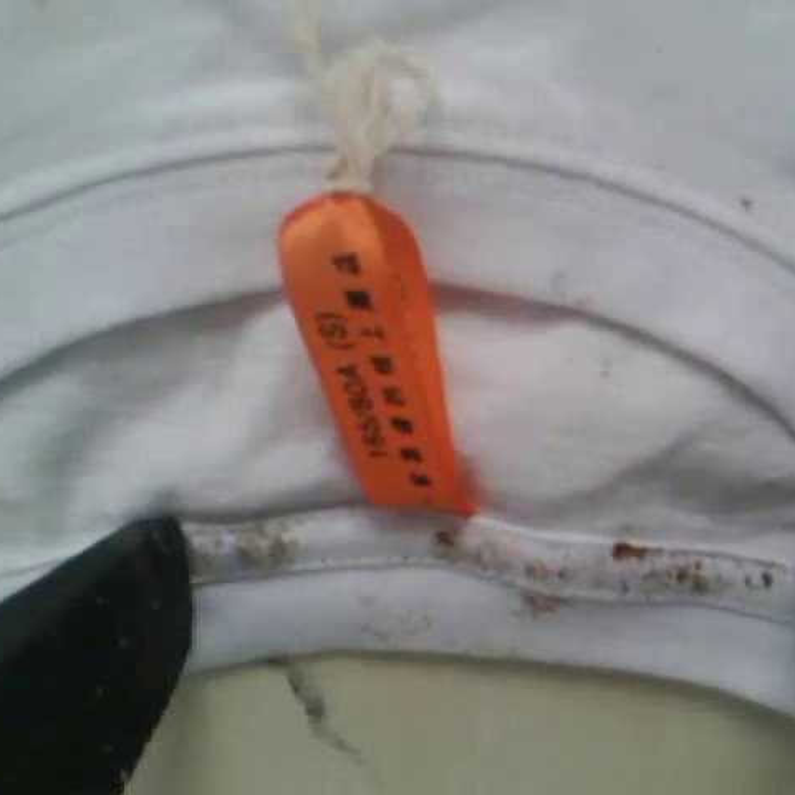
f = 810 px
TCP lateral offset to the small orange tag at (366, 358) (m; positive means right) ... -0.019
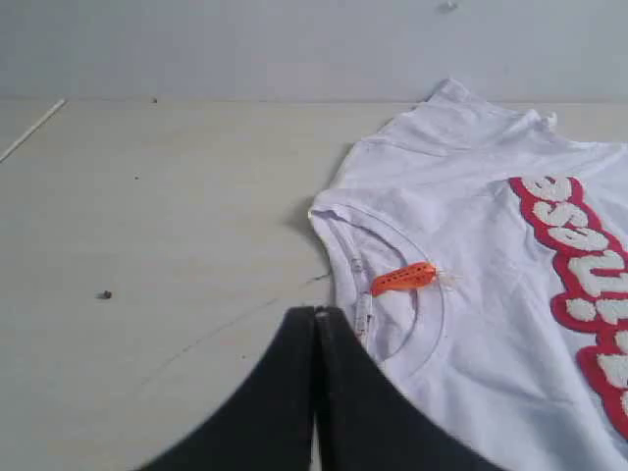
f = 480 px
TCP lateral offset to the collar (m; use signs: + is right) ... +0.078
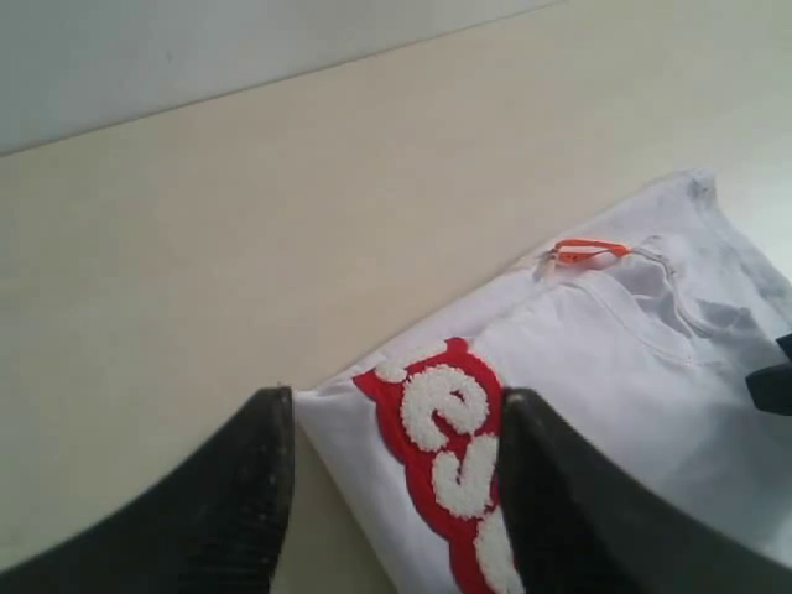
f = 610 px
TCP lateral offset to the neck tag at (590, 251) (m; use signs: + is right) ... +0.131
